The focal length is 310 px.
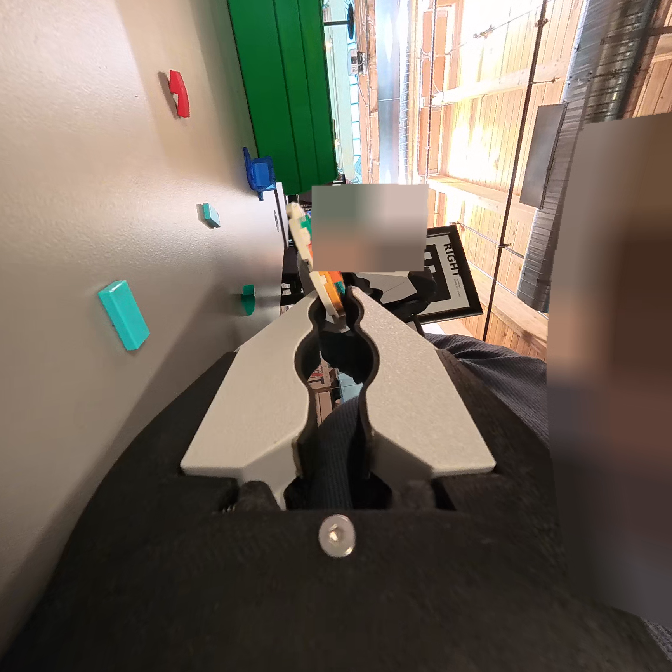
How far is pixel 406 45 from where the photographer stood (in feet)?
14.958

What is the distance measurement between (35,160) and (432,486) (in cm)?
10.1

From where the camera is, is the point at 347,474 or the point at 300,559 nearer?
the point at 300,559

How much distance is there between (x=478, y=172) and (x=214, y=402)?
5.616m

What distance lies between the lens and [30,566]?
51 millimetres

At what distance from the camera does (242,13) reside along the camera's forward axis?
0.331m

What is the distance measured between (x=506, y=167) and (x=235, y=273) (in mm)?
4894

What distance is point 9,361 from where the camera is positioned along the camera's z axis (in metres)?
0.051

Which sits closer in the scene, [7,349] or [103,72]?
[7,349]

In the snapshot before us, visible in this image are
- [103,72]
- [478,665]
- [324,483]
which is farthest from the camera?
[324,483]

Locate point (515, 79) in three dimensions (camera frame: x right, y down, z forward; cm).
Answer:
(185.4, -265.2, 309.4)

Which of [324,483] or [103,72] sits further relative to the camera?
[324,483]

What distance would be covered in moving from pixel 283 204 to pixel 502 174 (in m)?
4.499

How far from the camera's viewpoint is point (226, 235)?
0.193m

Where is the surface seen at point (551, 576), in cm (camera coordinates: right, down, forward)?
(3.2, 3.5, 4.7)

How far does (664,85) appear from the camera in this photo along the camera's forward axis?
2141 mm

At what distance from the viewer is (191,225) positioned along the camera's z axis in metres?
0.138

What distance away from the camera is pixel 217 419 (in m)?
0.075

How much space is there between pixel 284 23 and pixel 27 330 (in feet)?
1.457

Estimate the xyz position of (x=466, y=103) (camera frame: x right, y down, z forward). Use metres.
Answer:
(1.990, -3.560, 4.600)

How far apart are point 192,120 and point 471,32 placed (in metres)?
6.080

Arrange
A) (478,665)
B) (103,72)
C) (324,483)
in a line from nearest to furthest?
1. (478,665)
2. (103,72)
3. (324,483)

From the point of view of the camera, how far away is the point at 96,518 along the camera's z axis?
0.058 meters
